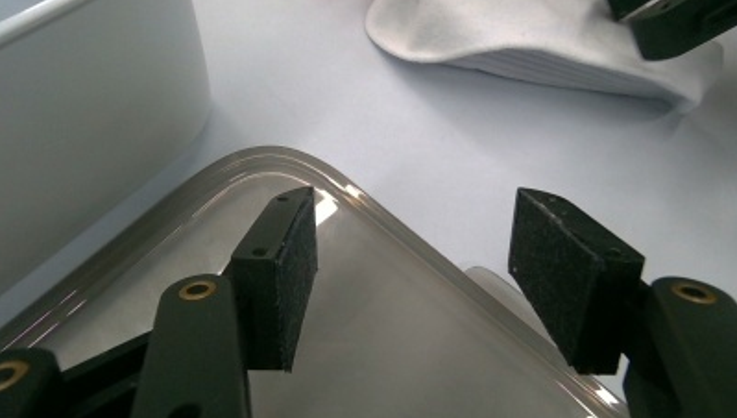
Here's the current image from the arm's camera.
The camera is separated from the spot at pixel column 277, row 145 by 160 mm.
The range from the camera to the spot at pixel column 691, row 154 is 192 mm.
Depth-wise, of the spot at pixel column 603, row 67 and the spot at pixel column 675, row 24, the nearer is the spot at pixel column 675, row 24.
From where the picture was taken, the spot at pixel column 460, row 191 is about 163 mm away.
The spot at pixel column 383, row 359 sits 131 mm from the camera.
